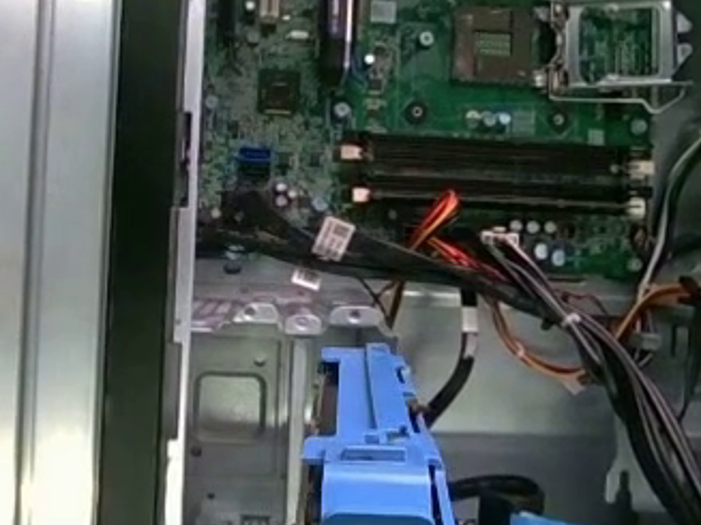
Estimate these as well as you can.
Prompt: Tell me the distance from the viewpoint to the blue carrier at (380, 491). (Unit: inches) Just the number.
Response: 4.9

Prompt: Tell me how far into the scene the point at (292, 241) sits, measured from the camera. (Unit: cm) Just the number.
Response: 37.1

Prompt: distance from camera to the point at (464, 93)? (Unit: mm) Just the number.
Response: 439

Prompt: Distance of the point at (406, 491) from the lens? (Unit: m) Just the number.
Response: 0.126

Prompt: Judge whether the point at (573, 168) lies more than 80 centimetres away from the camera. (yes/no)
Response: no

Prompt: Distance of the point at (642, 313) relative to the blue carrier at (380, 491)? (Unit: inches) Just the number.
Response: 13.3

